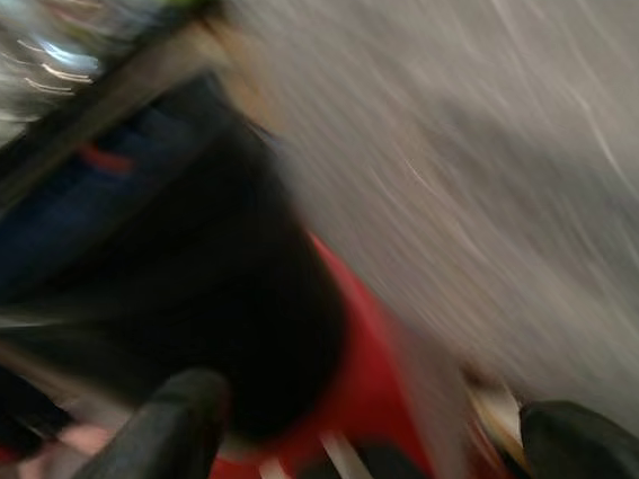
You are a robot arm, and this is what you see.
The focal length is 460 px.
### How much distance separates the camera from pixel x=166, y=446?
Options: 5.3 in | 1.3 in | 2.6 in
2.6 in

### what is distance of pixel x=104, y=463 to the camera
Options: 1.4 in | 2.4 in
2.4 in

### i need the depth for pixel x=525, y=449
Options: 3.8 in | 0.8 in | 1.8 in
3.8 in

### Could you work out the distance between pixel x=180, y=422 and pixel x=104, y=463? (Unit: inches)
0.5 in.

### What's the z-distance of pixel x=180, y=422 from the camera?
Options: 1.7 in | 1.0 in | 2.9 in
2.9 in

